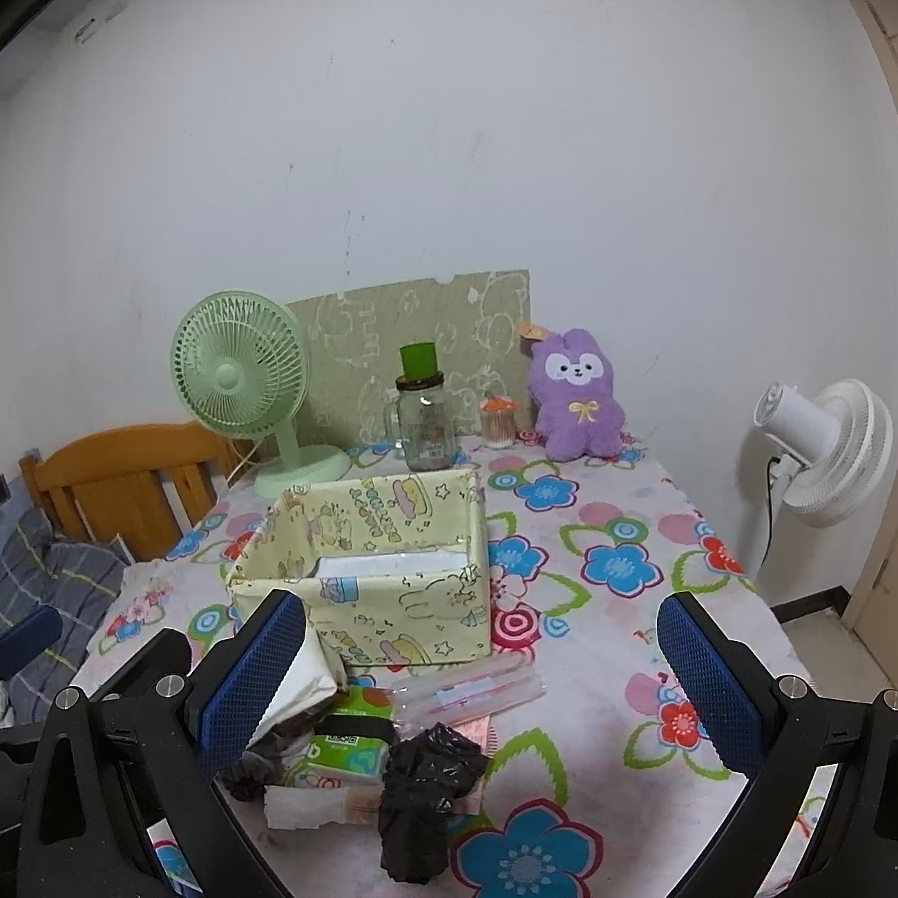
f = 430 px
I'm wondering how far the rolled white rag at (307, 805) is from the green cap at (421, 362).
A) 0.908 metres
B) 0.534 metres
B
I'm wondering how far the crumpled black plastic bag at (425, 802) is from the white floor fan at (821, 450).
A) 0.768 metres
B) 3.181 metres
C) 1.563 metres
A
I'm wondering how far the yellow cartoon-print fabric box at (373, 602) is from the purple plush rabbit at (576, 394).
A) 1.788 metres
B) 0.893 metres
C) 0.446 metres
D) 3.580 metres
C
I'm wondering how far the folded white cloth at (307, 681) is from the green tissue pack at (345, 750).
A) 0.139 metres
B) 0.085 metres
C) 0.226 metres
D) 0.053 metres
D
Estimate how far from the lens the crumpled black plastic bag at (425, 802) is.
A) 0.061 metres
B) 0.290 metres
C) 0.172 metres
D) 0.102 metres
C
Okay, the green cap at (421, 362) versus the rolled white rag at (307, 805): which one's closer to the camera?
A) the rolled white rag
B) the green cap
A
